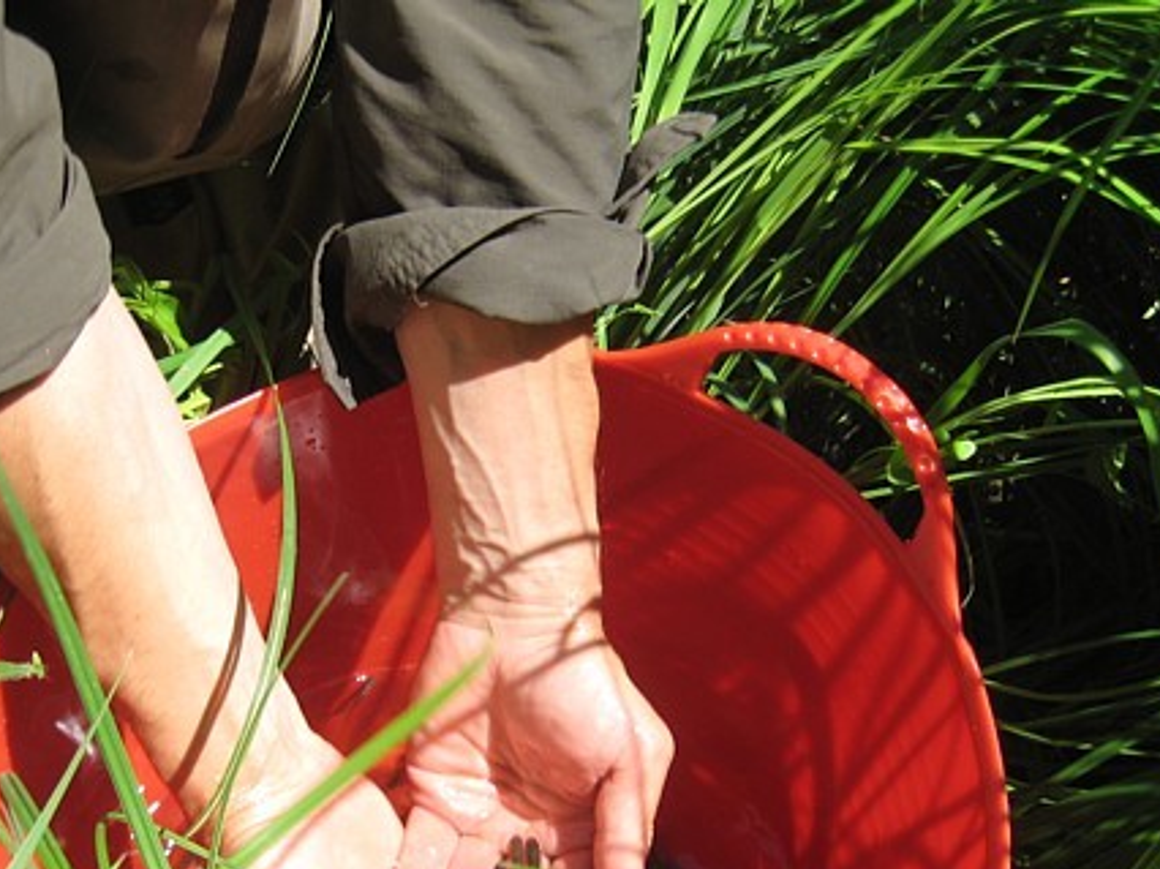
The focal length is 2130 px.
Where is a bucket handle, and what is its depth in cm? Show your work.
Location: (872, 390)
Edges: (712, 328), (957, 548)
Apparent size = sqrt((957 - 712)^2 + (548 - 328)^2) = 329 px
Real size: about 12.4 cm
Distance from the camera = focal length * real size / apparent size = 2130 * 12.4 / 329 = 80.3 cm
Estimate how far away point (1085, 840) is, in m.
0.84
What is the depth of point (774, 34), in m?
0.97
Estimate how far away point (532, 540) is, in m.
0.90
